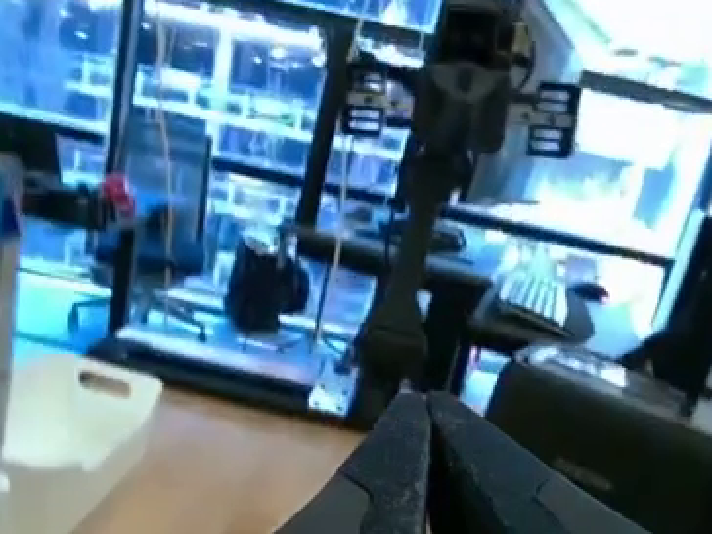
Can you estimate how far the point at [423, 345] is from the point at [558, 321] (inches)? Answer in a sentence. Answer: The straight-line distance between the point at [558, 321] and the point at [423, 345] is 21.9 in.
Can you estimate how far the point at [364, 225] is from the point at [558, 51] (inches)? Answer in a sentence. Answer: The straight-line distance between the point at [558, 51] and the point at [364, 225] is 21.3 in.
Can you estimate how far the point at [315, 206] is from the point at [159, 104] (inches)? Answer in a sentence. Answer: The straight-line distance between the point at [159, 104] and the point at [315, 206] is 102.9 in.
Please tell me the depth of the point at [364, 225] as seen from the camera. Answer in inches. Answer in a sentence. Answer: The point at [364, 225] is at a depth of 56.5 in.
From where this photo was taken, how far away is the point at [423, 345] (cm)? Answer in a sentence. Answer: The point at [423, 345] appears at a camera distance of 78.0 cm.
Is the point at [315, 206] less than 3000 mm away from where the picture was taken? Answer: yes
